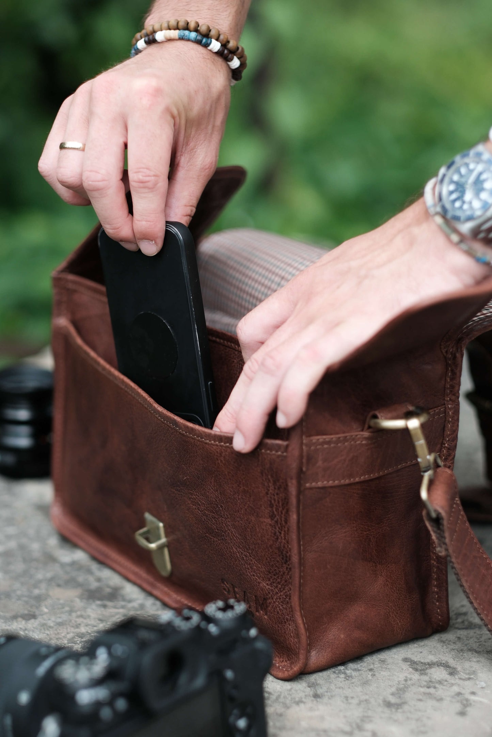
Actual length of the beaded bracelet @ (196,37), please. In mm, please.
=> About 71 millimetres.
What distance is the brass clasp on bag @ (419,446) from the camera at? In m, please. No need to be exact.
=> About 0.60 metres.
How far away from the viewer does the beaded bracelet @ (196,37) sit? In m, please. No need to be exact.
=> About 0.74 metres.
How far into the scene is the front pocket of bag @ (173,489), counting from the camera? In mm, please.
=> About 680 millimetres.
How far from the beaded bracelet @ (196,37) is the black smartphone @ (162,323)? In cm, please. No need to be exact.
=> About 20 centimetres.
